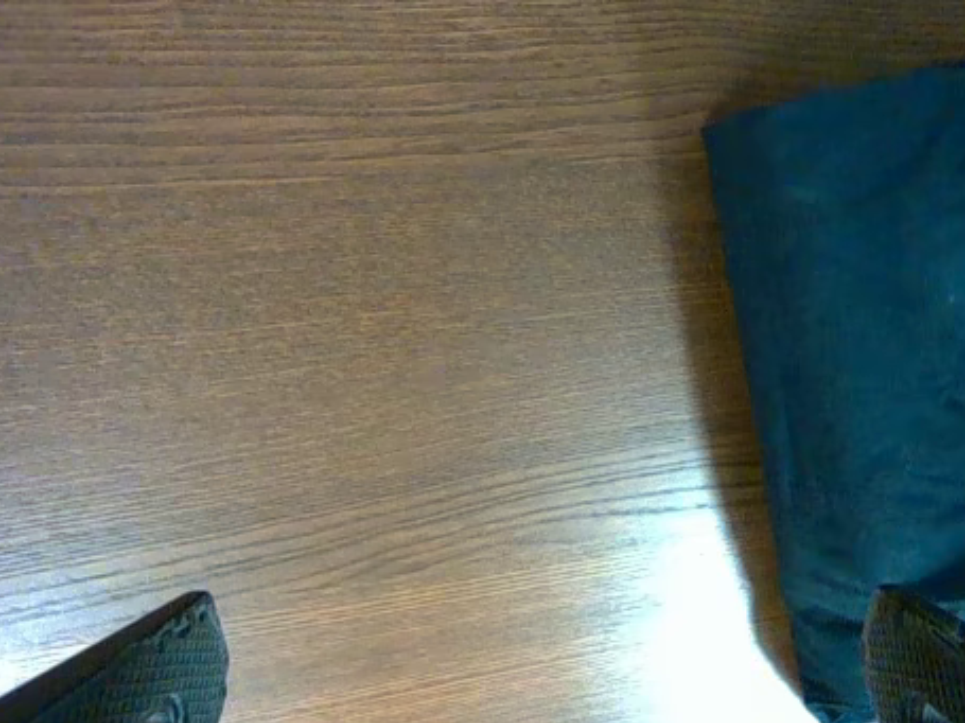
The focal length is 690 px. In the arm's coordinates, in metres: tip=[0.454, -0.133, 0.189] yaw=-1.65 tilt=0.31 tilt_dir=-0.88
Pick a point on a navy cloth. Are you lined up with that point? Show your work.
Navy cloth: pixel (908, 278)
Where the gripper would land: (440, 349)
Offset right in the image ~ 0.192 m
Offset up in the image ~ 0.030 m
Image right, in the arm's axes = (cos(yaw), sin(yaw)) = (cos(-1.65), sin(-1.65)) = (-0.079, -0.997)
Image up, in the arm's axes = (-sin(yaw), cos(yaw)) = (0.997, -0.079)
Move = offset right * image right + offset up * image up = 0.192 * (-0.079, -0.997) + 0.030 * (0.997, -0.079) = (0.015, -0.194) m
Target = tip + move = (0.454, -0.133) + (0.015, -0.194) = (0.469, -0.327) m
Distance to move = sqrt(0.015**2 + (-0.194)**2) = 0.195 m
Lined up (within 0.02 m)? 0.195 >= 0.02, so no
